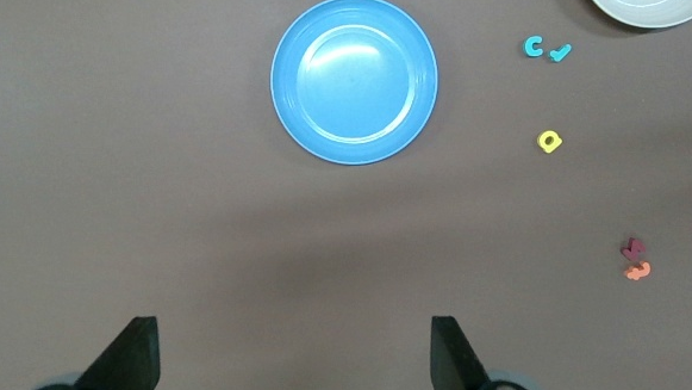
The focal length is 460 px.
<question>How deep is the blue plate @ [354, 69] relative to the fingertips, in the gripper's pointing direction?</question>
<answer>Looks like 41.1 centimeters.</answer>
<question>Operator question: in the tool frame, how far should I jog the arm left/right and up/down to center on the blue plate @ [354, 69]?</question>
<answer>It's 4.5 centimeters to the right and 12.7 centimeters up.</answer>
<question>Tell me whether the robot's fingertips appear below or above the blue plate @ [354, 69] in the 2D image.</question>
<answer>In the 2D image, the robot's fingertips are below the blue plate @ [354, 69].</answer>
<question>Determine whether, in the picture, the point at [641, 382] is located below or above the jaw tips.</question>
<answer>In the picture, the point at [641, 382] is below the jaw tips.</answer>
